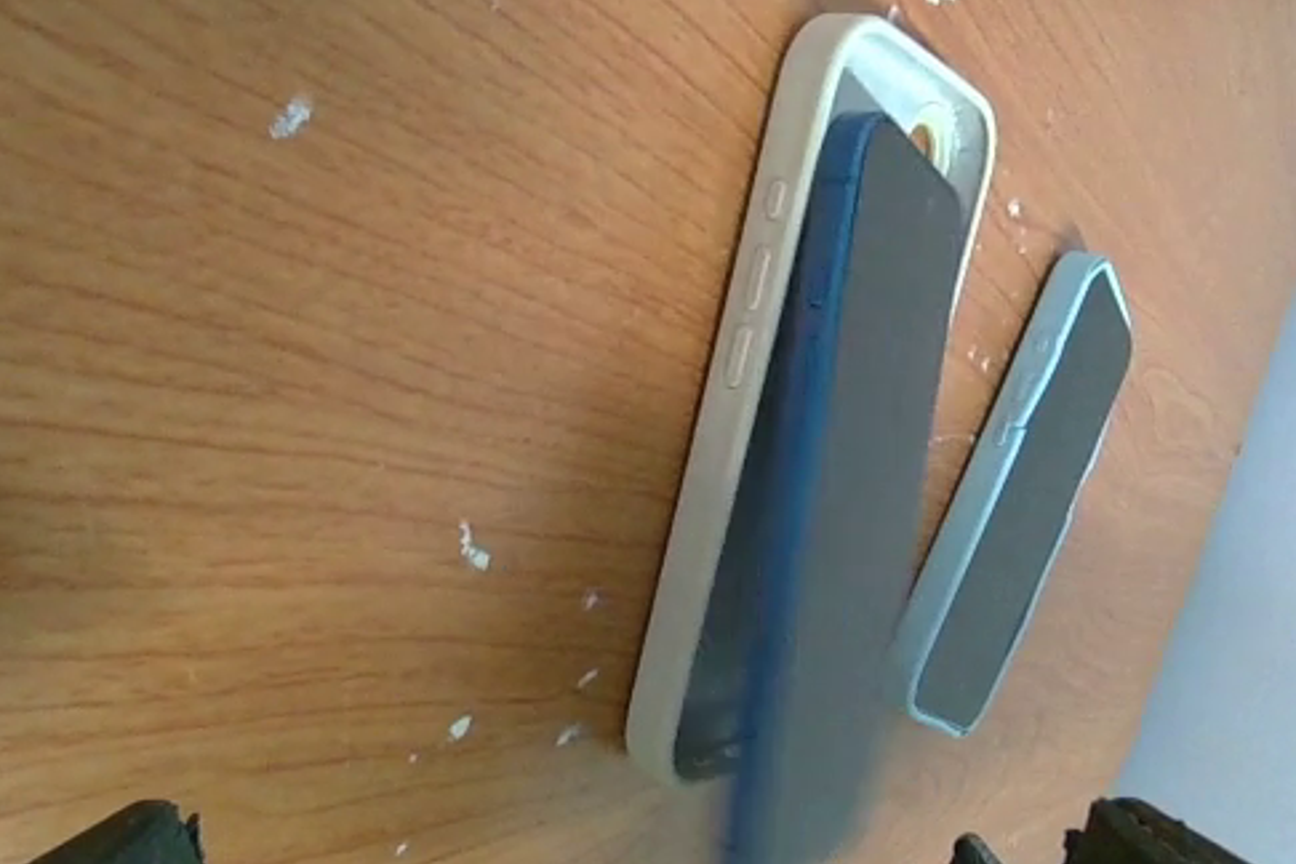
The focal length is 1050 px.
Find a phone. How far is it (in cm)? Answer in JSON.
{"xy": [1012, 513], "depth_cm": 31.5}
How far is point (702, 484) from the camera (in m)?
0.19
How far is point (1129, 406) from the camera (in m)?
0.43
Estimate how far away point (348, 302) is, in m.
0.13
